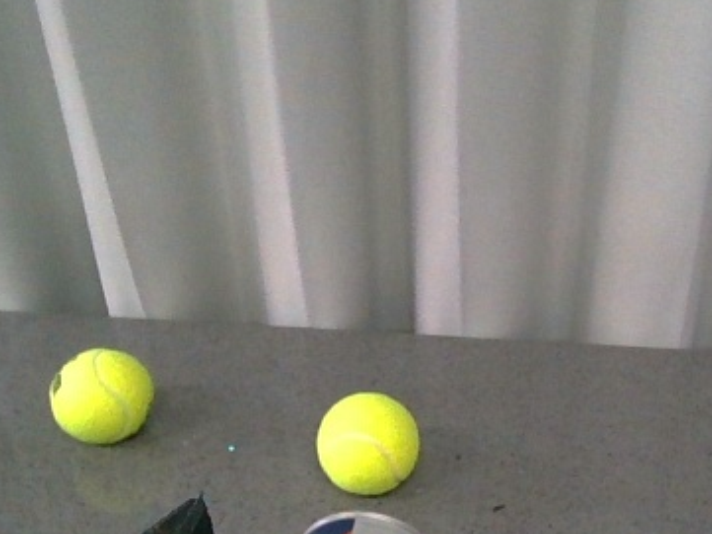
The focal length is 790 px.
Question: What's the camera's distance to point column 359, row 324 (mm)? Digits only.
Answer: 749

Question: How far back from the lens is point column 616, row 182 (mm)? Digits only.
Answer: 637

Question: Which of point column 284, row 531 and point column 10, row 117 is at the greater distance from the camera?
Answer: point column 10, row 117

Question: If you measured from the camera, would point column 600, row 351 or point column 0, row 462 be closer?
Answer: point column 0, row 462

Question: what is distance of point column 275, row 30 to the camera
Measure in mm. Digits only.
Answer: 622

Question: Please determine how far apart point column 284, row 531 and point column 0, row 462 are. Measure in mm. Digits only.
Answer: 223

